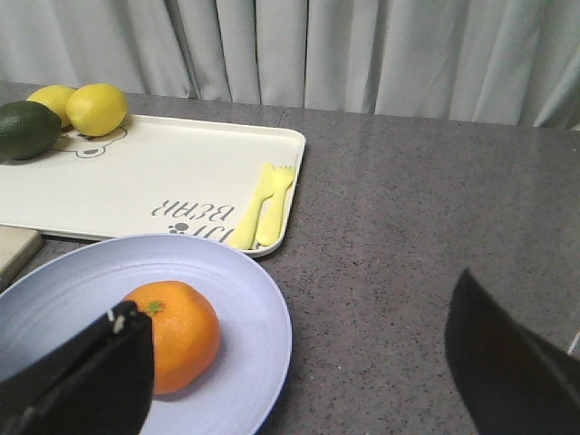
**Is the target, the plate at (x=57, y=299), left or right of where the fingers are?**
Left

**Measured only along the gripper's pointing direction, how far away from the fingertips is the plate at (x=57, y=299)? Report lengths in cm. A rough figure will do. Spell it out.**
Twenty-one centimetres

